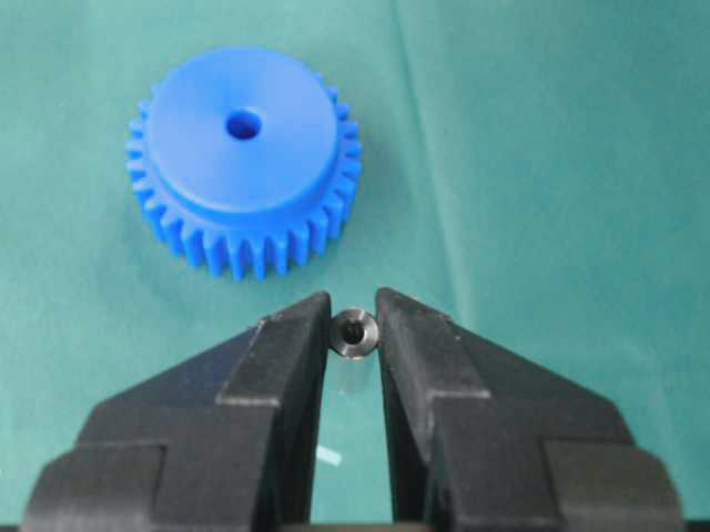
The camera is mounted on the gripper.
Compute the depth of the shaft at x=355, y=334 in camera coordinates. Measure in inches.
6.2

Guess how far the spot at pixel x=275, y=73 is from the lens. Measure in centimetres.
23.3

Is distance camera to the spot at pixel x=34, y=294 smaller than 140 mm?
nope

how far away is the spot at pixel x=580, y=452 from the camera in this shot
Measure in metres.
0.078

